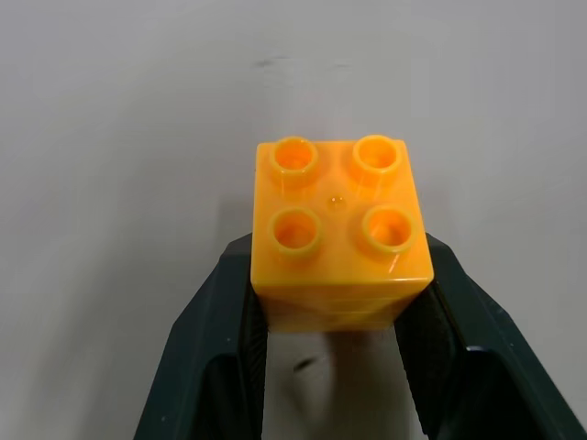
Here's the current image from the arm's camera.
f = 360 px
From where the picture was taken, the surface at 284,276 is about 66 mm away.
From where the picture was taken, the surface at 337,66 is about 140 mm away.
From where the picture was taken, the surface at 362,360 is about 89 mm away.
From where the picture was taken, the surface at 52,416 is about 86 mm away.
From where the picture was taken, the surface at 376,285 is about 66 mm away.
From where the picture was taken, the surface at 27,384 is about 89 mm away.
